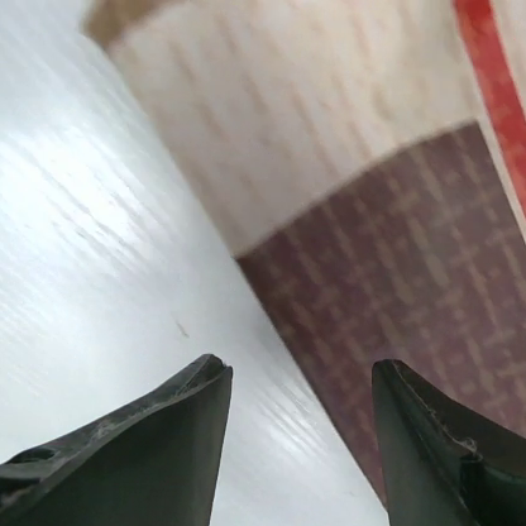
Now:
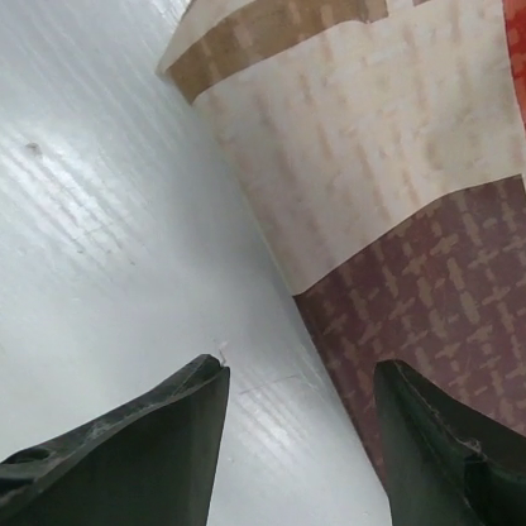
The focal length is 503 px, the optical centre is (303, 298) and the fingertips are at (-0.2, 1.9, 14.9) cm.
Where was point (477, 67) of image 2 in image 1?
[417, 3]
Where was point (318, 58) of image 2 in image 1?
[239, 2]
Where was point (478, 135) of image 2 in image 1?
[426, 79]
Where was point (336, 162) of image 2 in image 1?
[270, 114]
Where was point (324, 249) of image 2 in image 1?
[264, 208]
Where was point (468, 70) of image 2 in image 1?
[408, 7]
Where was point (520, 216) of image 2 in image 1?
[483, 168]
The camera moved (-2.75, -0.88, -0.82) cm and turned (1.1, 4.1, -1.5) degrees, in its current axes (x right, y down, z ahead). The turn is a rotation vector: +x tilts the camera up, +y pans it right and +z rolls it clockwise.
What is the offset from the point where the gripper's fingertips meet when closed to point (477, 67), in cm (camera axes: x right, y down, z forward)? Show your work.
Match in image 1: (417, 3)
Lens distortion: small
Corrected for the turn = (417, 3) rotated by (-1.1, -4.1, 1.5) degrees = (386, 22)
Parallax in x = 386 - 477 = -91 px
Pixels from centre = 386 - 303 = 83 px
Depth = (focal length * move right - pixels from centre * move ahead) / parallax = (503 * (-2.75) - 83 * (-0.82)) / (-91) = (-1383.25 - (-68.06)) / (-91) = -1315.19 / (-91) = 14.5 cm
Right of the camera = (x - centre x) * depth / focal length = (477 - 303) * 14.5 / 503 = 5.0 cm
Down from the camera = (y - centre y) * depth / focal length = (67 - 298) * 14.5 / 503 = -6.7 cm
From the fingertips = (right, down, depth) - fingertips = (5.0, -6.7, 14.5) - (-0.2, 1.9, 14.9) = (5.2, -8.6, -0.4) cm
Would closing now pinch that exact spot? no
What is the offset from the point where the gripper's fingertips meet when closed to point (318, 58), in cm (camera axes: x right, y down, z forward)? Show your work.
Match in image 1: (239, 2)
Lens distortion: small
Corrected for the turn = (239, 2) rotated by (-1.1, -4.1, 1.5) degrees = (211, 10)
Parallax in x = 211 - 318 = -107 px
Pixels from centre = 211 - 303 = -92 px
Depth = (focal length * move right - pixels from centre * move ahead) / parallax = (503 * (-2.75) - (-92) * (-0.82)) / (-107) = (-1383.25 - 75.44) / (-107) = -1458.69 / (-107) = 13.6 cm
Right of the camera = (x - centre x) * depth / focal length = (318 - 303) * 13.6 / 503 = 0.4 cm
Down from the camera = (y - centre y) * depth / focal length = (58 - 298) * 13.6 / 503 = -6.5 cm
From the fingertips = (right, down, depth) - fingertips = (0.4, -6.5, 13.6) - (-0.2, 1.9, 14.9) = (0.6, -8.4, -1.3) cm
Would closing now pinch that exact spot? no
